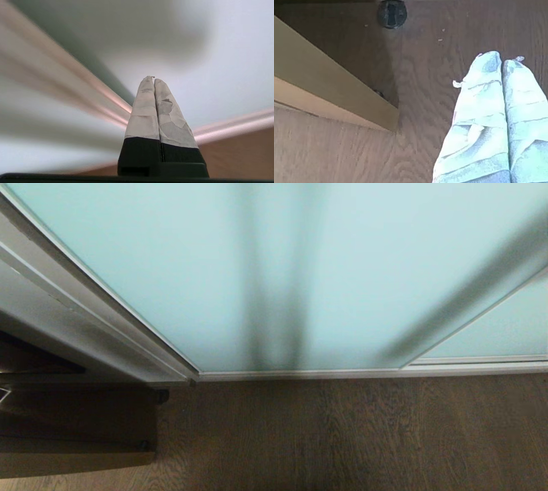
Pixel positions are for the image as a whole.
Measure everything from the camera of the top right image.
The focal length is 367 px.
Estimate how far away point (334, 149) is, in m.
0.699
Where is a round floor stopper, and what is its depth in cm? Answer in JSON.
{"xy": [391, 14], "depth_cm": 76.1}
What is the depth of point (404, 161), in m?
0.687
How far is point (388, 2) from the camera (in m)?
0.763
